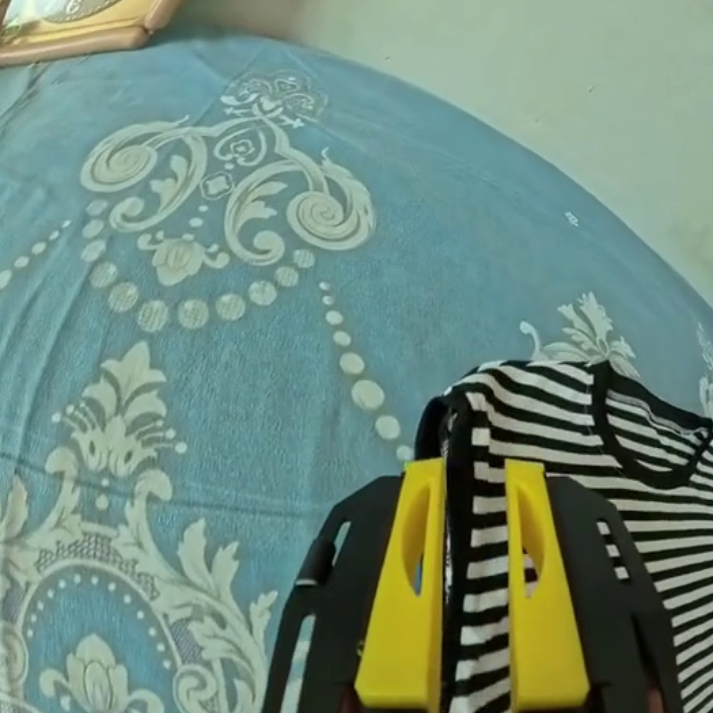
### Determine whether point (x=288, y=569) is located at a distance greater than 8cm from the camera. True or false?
True

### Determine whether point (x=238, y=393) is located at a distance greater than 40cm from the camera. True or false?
False

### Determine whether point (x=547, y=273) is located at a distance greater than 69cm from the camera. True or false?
False

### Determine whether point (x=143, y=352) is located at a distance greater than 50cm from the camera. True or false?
False

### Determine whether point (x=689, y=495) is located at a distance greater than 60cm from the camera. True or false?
False

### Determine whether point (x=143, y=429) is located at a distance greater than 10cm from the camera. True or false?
True

